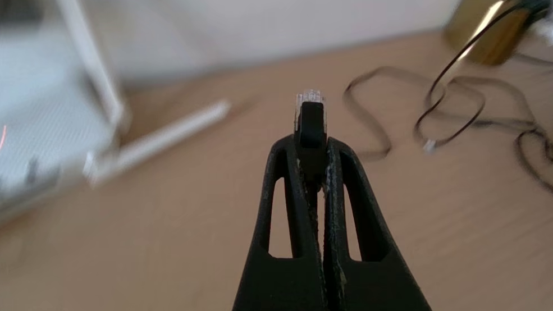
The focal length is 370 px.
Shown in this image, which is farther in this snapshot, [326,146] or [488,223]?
[488,223]

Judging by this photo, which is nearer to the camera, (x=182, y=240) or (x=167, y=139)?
(x=182, y=240)

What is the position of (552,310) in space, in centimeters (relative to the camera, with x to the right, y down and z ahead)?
(28.0, 15.8, 36.3)

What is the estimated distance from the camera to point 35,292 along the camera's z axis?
1.032ft

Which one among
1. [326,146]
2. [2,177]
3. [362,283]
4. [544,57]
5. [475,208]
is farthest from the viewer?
[544,57]

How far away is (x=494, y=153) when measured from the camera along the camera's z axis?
0.481 metres

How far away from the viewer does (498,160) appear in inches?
18.67

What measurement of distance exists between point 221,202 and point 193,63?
0.610ft

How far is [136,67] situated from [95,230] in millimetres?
189

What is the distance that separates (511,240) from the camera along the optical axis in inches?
15.99

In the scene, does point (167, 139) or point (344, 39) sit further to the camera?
point (344, 39)

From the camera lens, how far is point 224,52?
46.5 centimetres

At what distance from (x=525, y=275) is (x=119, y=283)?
1.347 ft

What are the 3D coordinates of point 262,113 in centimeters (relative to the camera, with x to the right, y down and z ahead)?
(-1.8, -5.2, 46.0)

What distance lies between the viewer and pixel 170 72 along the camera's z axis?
0.452m

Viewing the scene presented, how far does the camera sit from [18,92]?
1.255 feet

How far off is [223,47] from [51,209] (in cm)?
26.3

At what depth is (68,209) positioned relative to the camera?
1.184 ft

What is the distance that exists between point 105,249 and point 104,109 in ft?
0.478

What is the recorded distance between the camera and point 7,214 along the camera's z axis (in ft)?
1.116

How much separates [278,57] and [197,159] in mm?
196

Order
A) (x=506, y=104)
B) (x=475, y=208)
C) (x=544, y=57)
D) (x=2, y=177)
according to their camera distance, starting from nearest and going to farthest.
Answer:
(x=2, y=177), (x=475, y=208), (x=506, y=104), (x=544, y=57)

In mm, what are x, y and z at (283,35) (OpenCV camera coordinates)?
(10, -159, 489)
